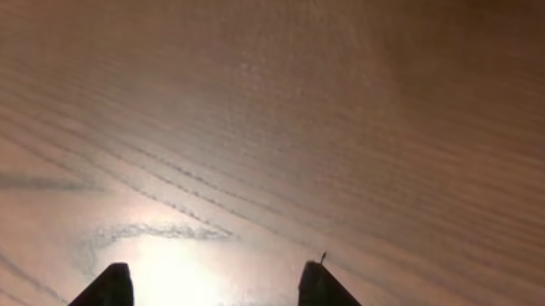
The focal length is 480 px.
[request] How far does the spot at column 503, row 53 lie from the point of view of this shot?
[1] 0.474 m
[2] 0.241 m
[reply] 2
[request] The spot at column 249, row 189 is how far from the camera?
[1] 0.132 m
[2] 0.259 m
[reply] 2
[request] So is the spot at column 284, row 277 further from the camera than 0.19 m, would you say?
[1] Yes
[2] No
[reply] 1
